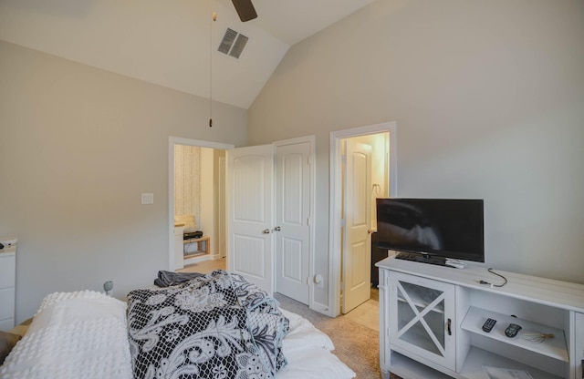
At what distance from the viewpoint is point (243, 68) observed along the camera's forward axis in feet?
10.7

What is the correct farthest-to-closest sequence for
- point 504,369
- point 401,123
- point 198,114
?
point 198,114 > point 401,123 > point 504,369

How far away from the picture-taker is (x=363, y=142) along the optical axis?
3.25 metres

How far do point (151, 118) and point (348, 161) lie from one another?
2367 millimetres

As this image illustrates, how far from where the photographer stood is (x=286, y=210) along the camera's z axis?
326 cm

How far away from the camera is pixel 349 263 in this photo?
2.90 metres

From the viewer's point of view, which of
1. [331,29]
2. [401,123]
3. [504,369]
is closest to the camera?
[504,369]

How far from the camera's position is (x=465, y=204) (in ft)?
5.92

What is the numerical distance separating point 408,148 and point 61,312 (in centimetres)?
248

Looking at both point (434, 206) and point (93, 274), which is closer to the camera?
point (434, 206)

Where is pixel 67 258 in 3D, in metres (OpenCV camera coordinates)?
(-2.21, 0.68, 2.47)

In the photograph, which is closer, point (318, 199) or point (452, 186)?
point (452, 186)

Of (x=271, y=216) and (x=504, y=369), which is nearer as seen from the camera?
(x=504, y=369)

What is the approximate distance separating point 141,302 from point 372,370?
5.92ft

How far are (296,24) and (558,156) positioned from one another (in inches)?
103

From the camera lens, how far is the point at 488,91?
1.84 metres

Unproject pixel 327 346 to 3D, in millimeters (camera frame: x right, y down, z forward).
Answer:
(178, 797, 1271)

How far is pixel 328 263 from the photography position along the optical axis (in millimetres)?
2848

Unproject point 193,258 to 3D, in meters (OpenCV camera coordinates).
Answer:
(-1.86, 1.31, 4.77)

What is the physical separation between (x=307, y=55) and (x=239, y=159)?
5.24 feet

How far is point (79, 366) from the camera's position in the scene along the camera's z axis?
0.78 m

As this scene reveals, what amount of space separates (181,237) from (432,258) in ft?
12.7

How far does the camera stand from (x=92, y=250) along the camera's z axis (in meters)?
2.60
